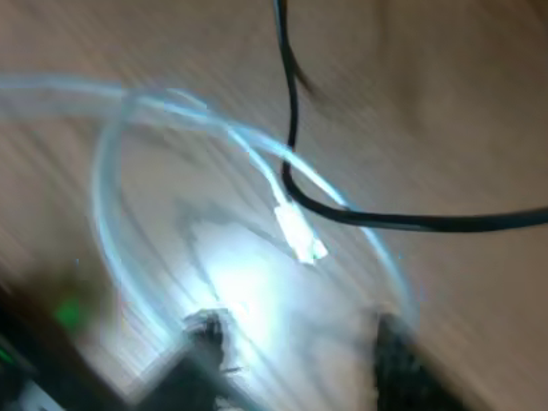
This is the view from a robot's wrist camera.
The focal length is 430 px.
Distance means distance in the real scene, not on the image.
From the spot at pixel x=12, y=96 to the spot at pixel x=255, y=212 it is nineteen centimetres.
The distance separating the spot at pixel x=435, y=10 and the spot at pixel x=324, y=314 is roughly nineteen centimetres.
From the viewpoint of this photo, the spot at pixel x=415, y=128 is twenty-five centimetres away.
